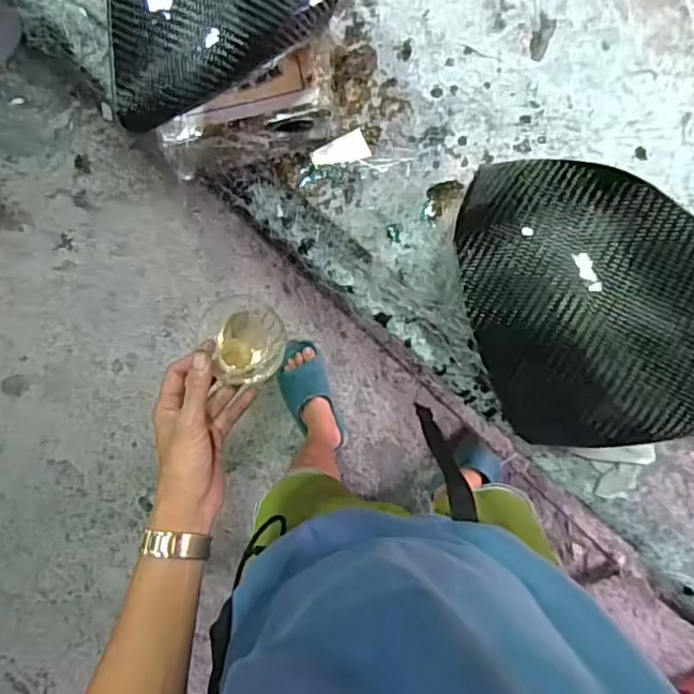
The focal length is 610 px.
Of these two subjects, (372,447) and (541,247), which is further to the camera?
(372,447)

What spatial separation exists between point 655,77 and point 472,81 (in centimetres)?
16.5

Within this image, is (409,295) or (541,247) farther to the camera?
(409,295)

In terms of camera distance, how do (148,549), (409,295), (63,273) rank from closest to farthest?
(148,549) < (409,295) < (63,273)

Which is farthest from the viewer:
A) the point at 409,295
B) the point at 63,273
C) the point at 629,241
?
the point at 63,273

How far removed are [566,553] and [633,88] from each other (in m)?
1.047

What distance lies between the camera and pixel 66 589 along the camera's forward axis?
1.403m

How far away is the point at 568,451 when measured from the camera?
2.095 ft

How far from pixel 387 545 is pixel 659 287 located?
249 millimetres

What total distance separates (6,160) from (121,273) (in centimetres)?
38.7

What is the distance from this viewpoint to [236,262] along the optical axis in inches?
53.35

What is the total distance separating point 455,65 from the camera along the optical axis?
0.622 metres

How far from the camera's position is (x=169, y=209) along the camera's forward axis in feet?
4.376

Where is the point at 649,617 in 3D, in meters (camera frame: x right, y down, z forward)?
(0.622, 0.568, 1.386)

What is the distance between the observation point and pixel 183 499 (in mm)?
468

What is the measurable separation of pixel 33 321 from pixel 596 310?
128.6 cm

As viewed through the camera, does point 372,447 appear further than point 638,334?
Yes

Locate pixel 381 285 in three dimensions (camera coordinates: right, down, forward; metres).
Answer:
(0.031, -0.064, 0.635)

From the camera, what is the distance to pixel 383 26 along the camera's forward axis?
2.036 ft

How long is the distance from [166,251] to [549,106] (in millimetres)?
952

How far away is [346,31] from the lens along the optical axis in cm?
62.5

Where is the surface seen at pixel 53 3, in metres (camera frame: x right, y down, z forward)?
(-0.319, -0.370, 0.618)

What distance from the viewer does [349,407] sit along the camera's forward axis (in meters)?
1.381
